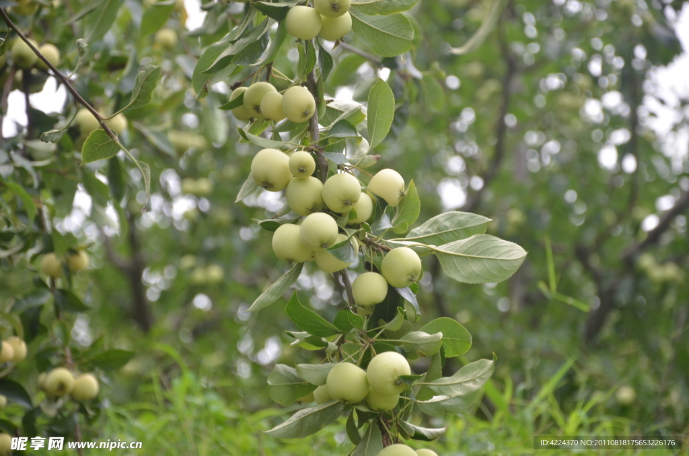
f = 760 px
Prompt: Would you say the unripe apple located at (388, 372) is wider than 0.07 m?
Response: no

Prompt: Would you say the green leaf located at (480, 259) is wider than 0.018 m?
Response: yes

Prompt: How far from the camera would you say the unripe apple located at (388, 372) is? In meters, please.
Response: The unripe apple located at (388, 372) sits about 0.52 m away.

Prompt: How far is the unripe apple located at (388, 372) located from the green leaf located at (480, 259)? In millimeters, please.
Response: It's about 117 mm.

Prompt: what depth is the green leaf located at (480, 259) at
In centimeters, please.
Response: Close to 57 cm.

